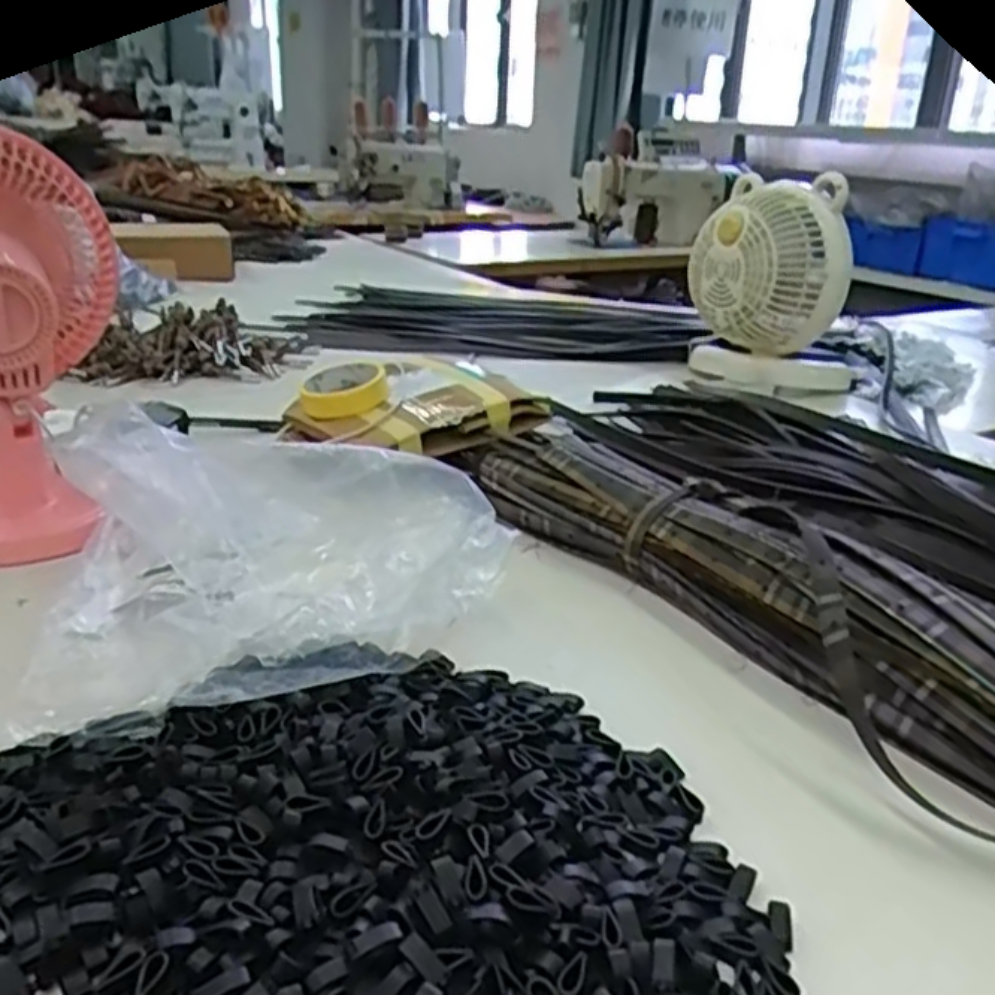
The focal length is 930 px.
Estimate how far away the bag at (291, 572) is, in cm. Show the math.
Edge pixels: (14, 739), (511, 534)
Physical size: about 36.5 cm
Apparent size = sqrt((511 - 14)^2 + (739 - 534)^2) = 538 px
Depth = focal length * physical size / apparent size = 930 * 36.5 / 538 = 63.1 cm
